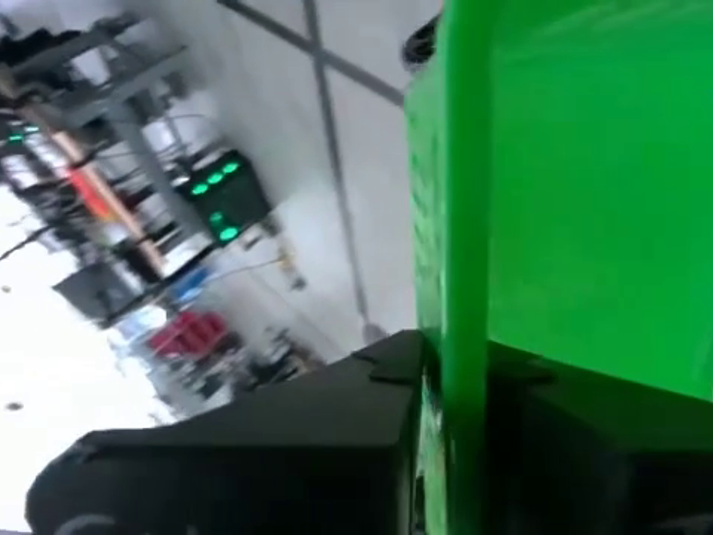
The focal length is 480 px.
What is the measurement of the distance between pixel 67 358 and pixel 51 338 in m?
0.192

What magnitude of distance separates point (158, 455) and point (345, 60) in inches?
70.86

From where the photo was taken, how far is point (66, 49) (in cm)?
255.7

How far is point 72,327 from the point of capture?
3.483m

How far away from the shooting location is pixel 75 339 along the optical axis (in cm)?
351.5

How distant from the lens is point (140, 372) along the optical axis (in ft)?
12.404

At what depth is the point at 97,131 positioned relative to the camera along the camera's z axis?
2.626 m

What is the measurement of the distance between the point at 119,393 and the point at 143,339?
16.93 inches

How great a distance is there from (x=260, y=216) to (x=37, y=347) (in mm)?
1779

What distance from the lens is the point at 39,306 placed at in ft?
10.963

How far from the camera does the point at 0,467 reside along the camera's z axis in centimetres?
344.2

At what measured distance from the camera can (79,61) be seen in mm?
2630

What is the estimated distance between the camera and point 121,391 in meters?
3.745

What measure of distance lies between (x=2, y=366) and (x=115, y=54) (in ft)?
7.205

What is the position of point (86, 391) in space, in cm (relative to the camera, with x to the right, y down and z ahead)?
(-198.0, 91.5, 363.3)

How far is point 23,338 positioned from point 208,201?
1.587m

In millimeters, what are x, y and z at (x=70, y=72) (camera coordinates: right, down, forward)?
(-1515, -1039, 2636)

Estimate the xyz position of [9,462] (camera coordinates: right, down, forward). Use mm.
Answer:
(-2418, 1367, 3466)
